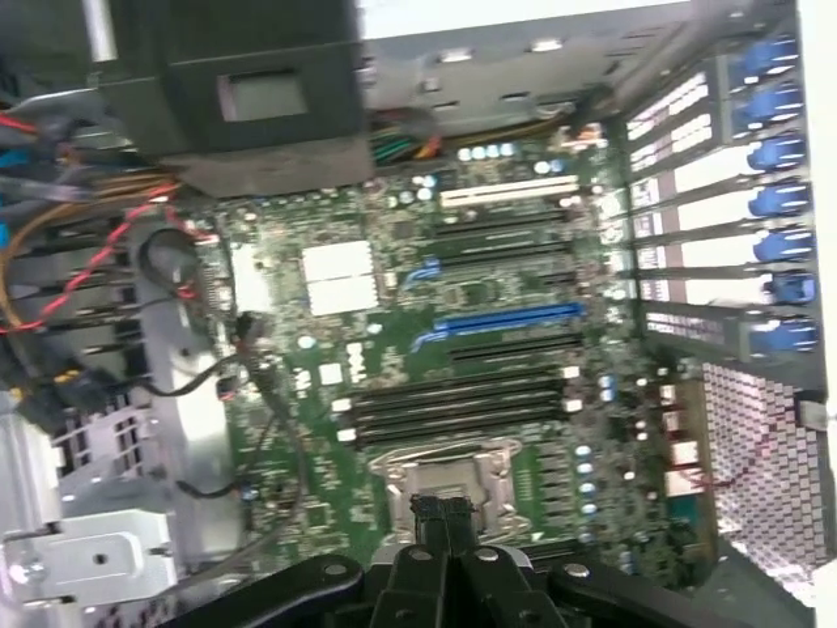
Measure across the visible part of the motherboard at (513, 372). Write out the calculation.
True span ≈ 24.3 cm
Edge pixels: (291, 401), (645, 355)
Span in pixels = √((645 - 291)² + (401 - 355)²) = 357 px
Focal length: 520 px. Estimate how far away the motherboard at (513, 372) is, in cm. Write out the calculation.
Depth = focal length · true span / span in pixels = 520 · 24.3 / 357 = 35.4 cm
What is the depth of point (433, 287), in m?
0.34
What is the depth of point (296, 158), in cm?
24.4
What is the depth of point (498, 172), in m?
0.34
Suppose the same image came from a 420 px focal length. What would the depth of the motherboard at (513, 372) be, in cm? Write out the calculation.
Depth = focal length · true span / span in pixels = 420 · 24.3 / 357 = 28.6 cm
